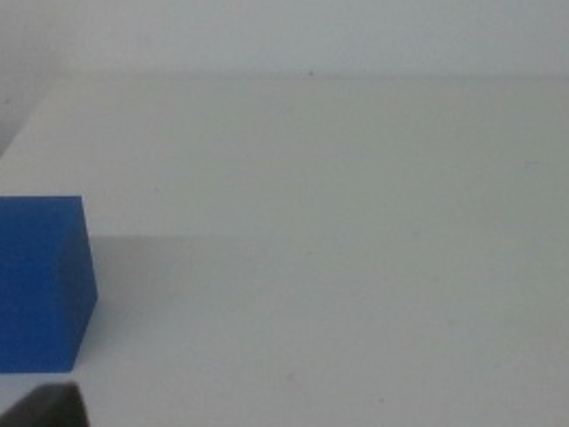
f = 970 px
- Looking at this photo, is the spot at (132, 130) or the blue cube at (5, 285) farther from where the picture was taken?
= spot at (132, 130)
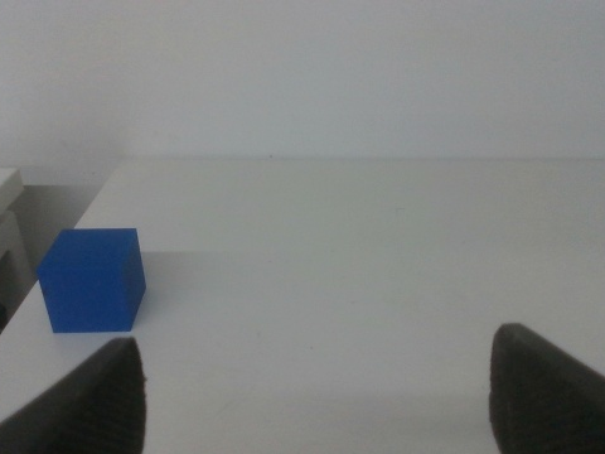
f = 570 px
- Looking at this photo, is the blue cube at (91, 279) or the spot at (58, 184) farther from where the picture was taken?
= spot at (58, 184)
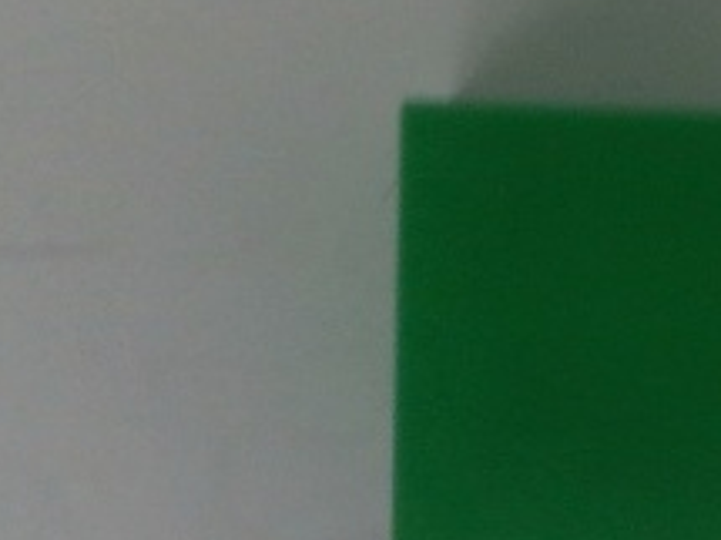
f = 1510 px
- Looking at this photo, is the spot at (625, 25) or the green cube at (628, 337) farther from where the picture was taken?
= spot at (625, 25)
